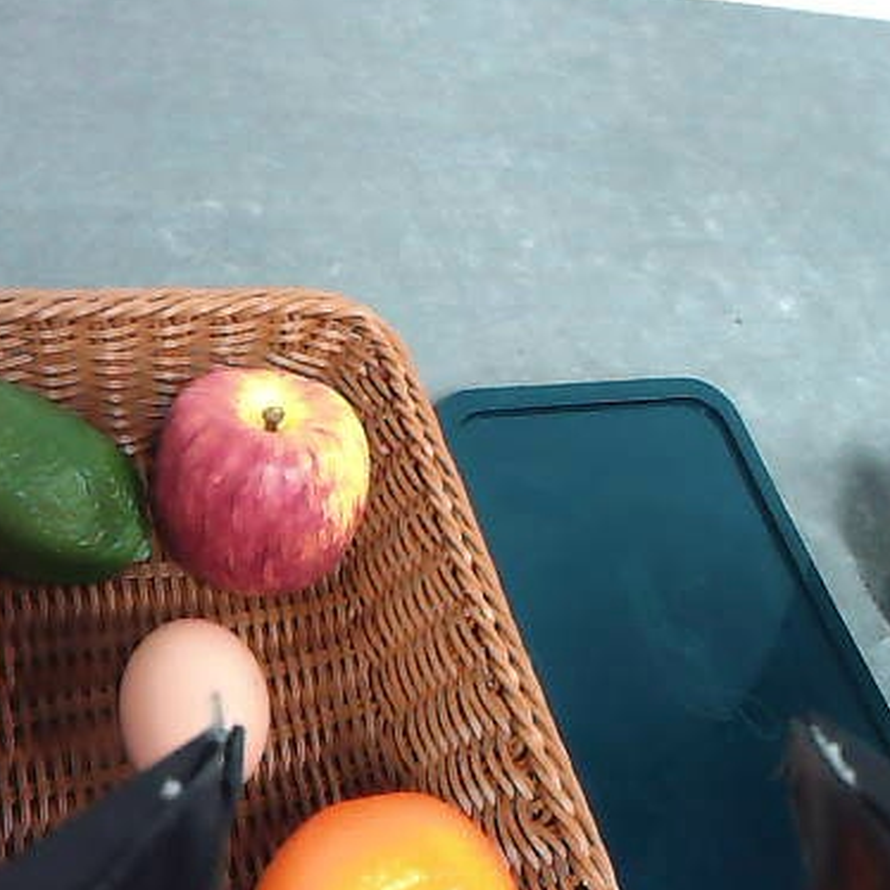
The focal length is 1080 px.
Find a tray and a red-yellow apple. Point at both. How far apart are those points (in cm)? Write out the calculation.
Tray: pixel (677, 615), depth ≈ 46.1 cm
Red-yellow apple: pixel (260, 496), depth ≈ 33.8 cm
Offset in the image plane ≈ 15.6 cm
Depth offset = 46.1 − 33.8 = 12.3 cm
Straight-line distance = √(offset in the image plane² + depth offset²) = √(15.6² + 12.3²) = 19.9 cm
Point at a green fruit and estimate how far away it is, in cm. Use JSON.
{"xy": [5, 469], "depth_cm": 32.7}
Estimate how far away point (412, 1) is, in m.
0.657
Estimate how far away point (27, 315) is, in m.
0.359
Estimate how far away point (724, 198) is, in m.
0.655
